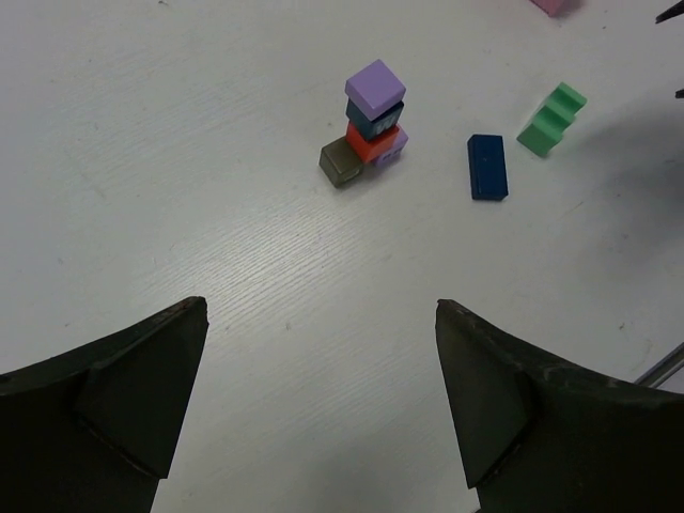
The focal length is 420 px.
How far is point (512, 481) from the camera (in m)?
0.085
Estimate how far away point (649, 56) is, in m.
0.449
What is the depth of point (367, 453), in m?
0.331
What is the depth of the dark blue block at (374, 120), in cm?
31.5
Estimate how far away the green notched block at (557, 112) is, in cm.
37.5
